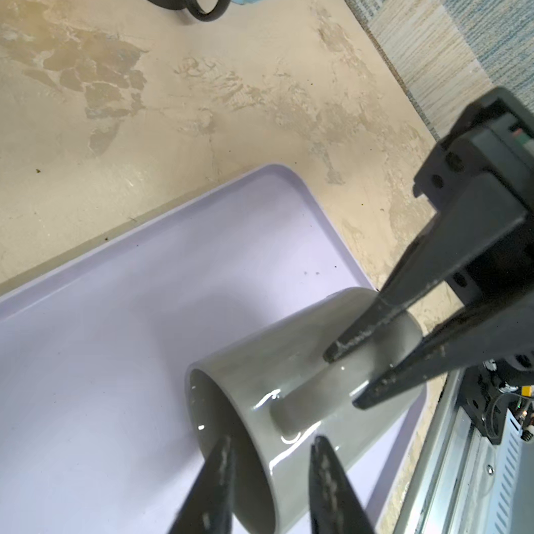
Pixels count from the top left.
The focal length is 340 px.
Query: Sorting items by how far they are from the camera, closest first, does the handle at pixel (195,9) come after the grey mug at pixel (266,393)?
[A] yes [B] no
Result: A
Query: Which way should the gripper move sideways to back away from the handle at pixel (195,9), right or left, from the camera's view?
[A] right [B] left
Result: A
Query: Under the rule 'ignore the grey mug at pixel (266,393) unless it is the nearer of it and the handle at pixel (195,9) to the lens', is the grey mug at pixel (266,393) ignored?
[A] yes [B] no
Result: B
